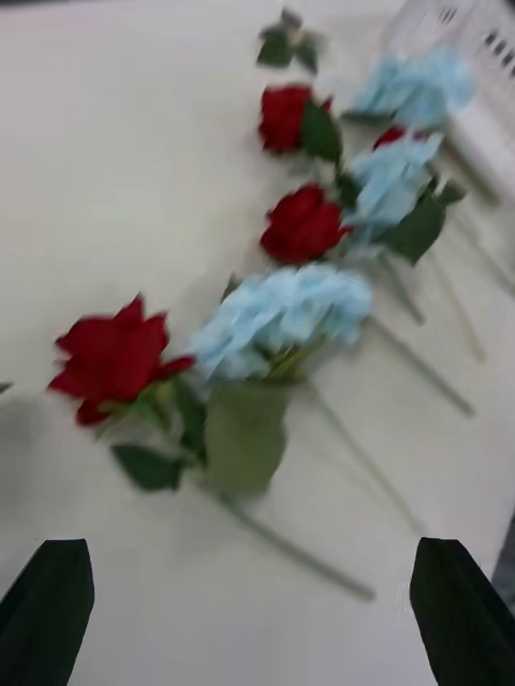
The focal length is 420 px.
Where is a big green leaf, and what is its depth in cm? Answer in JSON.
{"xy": [246, 436], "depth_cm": 31.6}
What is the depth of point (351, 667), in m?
0.311
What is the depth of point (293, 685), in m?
0.290
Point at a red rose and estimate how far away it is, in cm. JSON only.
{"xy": [122, 356], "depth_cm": 25.9}
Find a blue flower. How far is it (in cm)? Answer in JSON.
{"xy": [283, 308], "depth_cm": 31.4}
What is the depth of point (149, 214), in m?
0.390
